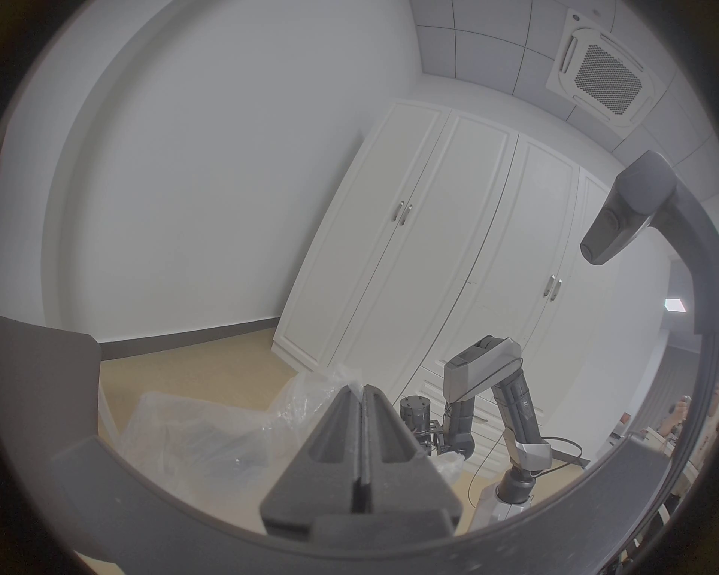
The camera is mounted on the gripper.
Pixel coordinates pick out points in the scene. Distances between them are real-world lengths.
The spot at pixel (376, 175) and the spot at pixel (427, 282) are 62.1cm apart.
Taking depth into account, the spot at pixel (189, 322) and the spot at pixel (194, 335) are 9.7cm apart.
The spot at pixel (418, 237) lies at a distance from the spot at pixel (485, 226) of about 31.9cm.
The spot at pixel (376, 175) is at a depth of 93.6cm.
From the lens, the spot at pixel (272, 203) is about 90.7cm away.
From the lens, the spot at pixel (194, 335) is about 80.6cm away.
